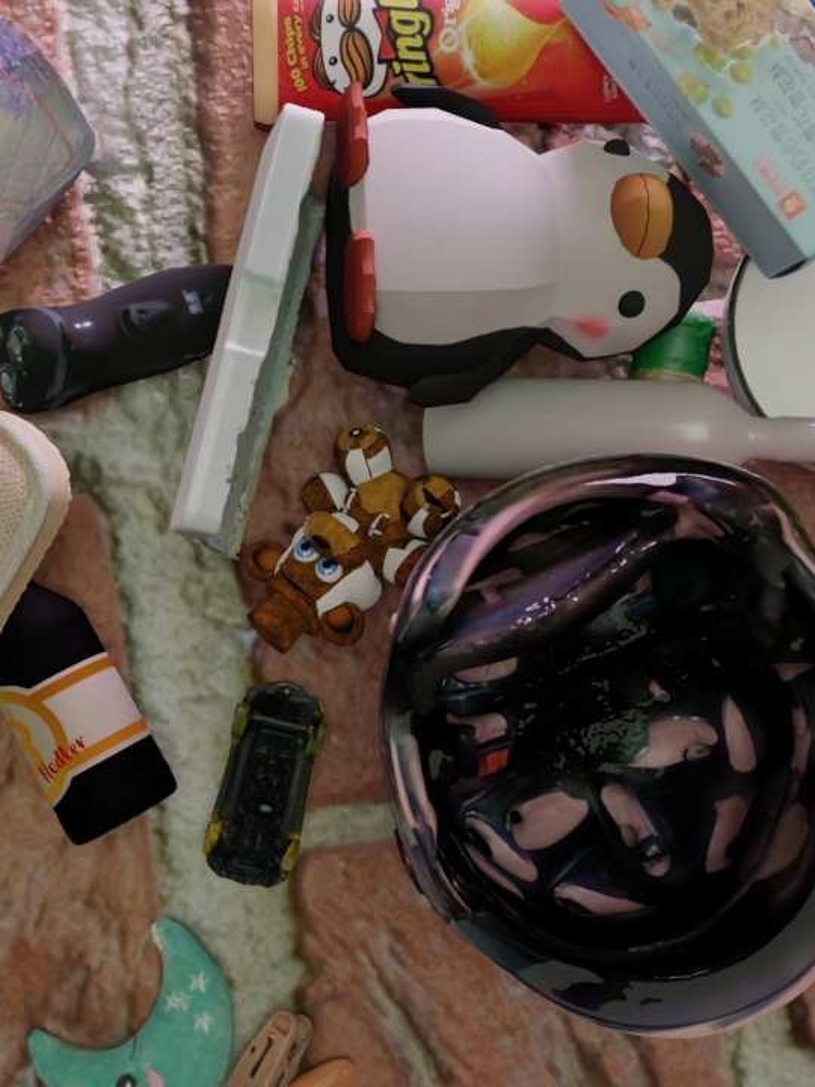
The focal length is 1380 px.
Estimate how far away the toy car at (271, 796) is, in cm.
70.1
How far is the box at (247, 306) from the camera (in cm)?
66.4
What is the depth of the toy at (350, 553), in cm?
69.5
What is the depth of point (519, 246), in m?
0.609
